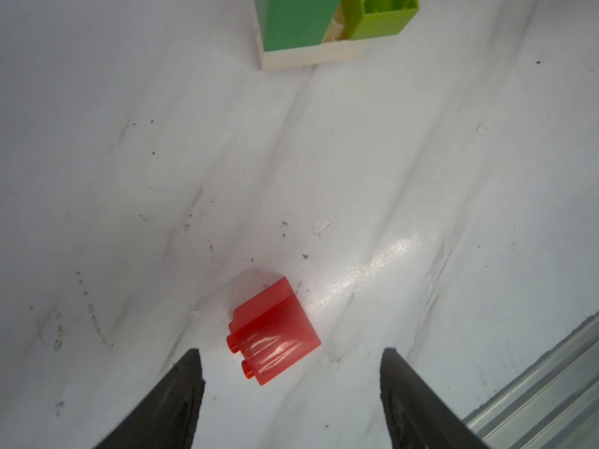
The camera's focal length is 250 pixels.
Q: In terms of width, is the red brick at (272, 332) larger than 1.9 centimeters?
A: yes
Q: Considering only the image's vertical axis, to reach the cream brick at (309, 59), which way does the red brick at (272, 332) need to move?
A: up
